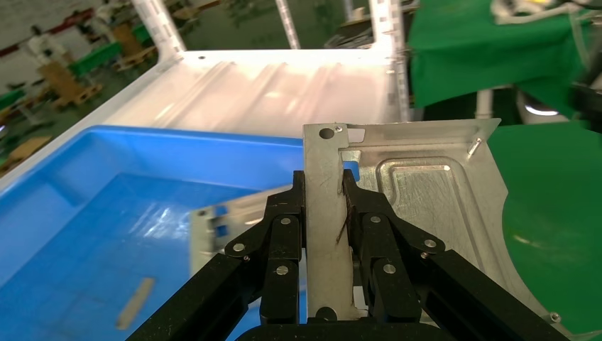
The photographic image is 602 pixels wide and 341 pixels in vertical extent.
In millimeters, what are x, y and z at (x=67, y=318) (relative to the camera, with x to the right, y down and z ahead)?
(-262, 162, 343)

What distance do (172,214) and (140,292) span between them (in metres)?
0.109

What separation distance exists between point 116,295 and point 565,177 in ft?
2.492

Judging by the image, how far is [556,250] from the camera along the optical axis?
1.583 ft

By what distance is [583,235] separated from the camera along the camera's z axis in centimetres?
48.9

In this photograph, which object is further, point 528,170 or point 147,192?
point 528,170

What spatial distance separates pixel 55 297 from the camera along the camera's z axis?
0.358 metres

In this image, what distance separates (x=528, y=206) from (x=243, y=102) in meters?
0.554

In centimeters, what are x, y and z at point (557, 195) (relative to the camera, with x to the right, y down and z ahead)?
(46.4, 3.8, 55.5)

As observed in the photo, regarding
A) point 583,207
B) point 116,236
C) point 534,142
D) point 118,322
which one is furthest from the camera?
point 534,142

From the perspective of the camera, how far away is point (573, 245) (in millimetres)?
480

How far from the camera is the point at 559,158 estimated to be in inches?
24.23

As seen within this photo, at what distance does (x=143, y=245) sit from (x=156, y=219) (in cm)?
4.0

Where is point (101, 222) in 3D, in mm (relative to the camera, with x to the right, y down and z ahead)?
(-287, 68, 438)

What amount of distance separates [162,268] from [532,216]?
0.595 meters

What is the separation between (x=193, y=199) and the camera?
1.438 ft

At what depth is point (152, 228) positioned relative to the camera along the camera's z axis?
0.413 metres

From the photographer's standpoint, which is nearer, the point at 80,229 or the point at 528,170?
the point at 80,229

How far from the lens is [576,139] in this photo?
0.634 meters

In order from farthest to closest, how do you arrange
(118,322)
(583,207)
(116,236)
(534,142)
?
(534,142) > (583,207) > (116,236) > (118,322)

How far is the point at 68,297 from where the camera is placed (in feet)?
1.165

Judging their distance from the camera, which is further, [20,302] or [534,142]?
[534,142]

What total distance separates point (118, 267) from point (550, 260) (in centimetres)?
62.0
